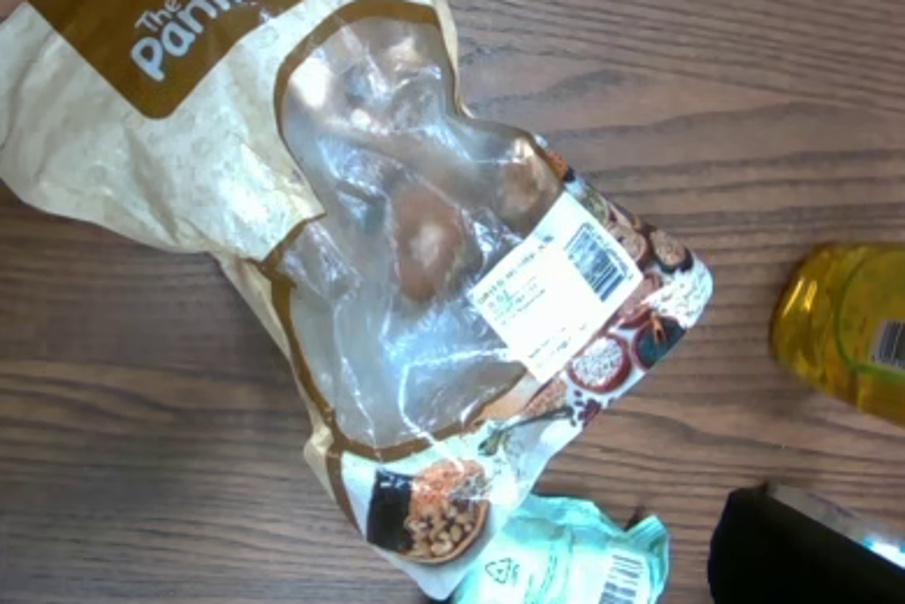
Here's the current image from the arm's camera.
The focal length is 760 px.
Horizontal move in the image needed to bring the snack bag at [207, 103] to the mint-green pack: right.
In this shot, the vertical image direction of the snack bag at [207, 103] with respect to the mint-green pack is up.
